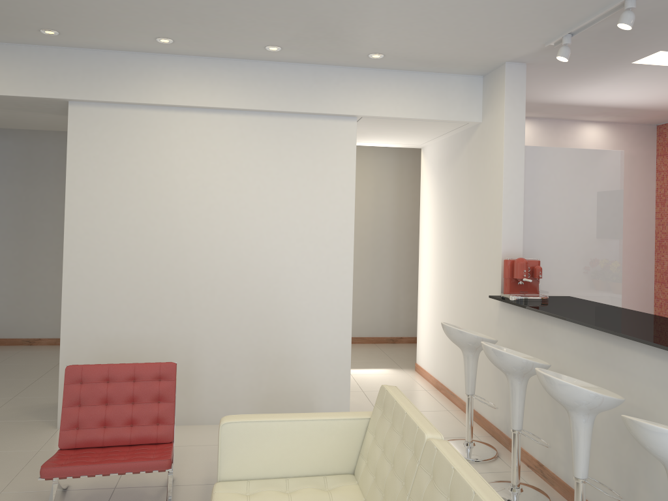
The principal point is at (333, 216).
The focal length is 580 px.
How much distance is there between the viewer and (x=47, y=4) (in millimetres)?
3882

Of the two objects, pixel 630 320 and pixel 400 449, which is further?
pixel 630 320

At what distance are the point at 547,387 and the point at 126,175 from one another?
370cm

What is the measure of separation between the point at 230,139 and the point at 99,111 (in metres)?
1.12

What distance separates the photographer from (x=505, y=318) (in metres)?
4.78

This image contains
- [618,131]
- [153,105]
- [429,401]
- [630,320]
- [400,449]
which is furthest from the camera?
[618,131]

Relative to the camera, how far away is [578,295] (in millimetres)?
5168

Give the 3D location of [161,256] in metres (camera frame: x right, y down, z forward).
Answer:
(-1.49, 0.35, 4.99)

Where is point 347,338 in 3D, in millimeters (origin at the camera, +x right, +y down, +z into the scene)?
(121, 1104, 5231)

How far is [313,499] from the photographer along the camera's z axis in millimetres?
2768

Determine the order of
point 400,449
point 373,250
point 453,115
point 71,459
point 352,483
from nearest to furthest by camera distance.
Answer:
point 400,449, point 352,483, point 71,459, point 453,115, point 373,250

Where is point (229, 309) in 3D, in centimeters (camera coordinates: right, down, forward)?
(-91, 82, 508)

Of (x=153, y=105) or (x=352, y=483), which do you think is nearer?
(x=352, y=483)

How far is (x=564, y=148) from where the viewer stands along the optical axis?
5168mm

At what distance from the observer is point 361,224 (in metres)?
8.78

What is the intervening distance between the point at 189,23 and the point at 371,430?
3028 mm

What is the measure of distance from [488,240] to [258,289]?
6.88ft

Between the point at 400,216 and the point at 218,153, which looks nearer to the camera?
the point at 218,153

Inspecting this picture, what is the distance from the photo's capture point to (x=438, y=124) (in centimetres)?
553

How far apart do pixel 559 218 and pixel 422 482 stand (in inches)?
139

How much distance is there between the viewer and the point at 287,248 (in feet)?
16.9

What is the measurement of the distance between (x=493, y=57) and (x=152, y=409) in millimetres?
3734

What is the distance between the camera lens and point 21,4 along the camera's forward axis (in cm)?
388
